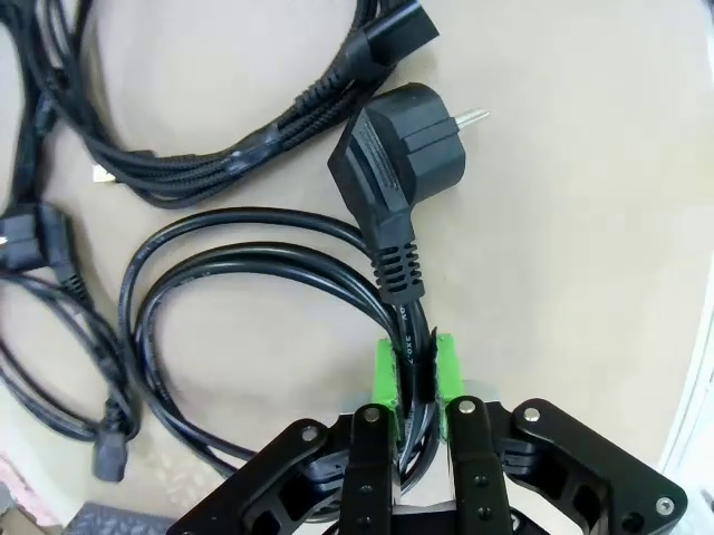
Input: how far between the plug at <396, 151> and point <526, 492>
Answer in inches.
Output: 9.2 inches
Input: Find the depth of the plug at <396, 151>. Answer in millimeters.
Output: 116 millimeters
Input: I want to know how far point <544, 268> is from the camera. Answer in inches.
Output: 6.8 inches
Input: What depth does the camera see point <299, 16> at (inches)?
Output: 5.5 inches
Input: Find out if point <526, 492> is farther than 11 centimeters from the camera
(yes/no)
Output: yes
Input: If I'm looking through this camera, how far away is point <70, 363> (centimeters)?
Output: 21.2 centimeters
